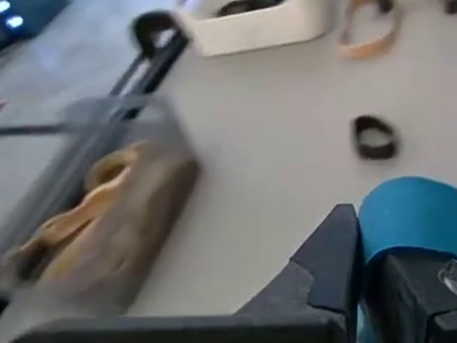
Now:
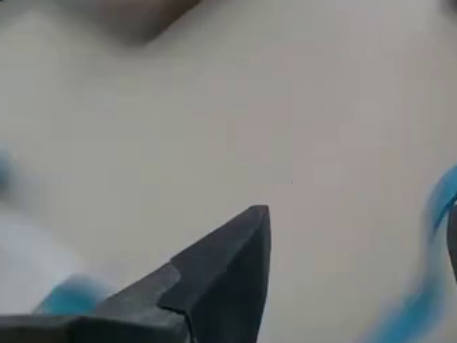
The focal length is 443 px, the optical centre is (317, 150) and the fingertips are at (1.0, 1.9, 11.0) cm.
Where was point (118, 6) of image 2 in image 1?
[89, 289]
